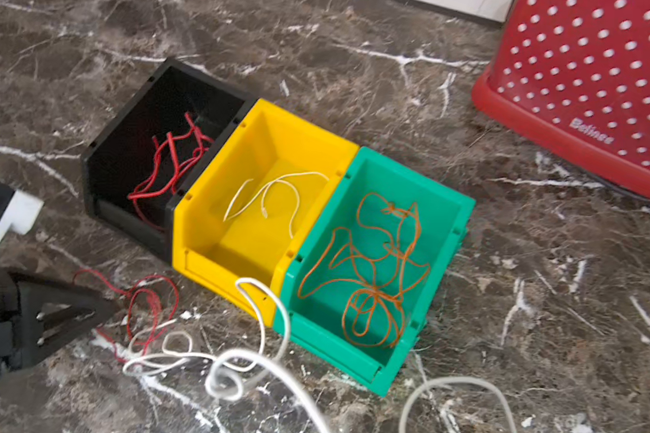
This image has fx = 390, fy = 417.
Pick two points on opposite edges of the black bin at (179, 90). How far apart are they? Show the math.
Physical span ≈ 18.1 cm
Edges: (116, 229), (200, 71)
Span in the image = √((200 - 116)² + (229 - 71)²) = 179 px
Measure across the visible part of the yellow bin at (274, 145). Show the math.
Physical span ≈ 18.3 cm
Edges: (207, 287), (300, 118)
Span in the image = √((300 - 207)² + (287 - 118)²) = 193 px
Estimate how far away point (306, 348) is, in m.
0.357
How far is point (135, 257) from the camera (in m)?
0.429
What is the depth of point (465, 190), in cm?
44.5
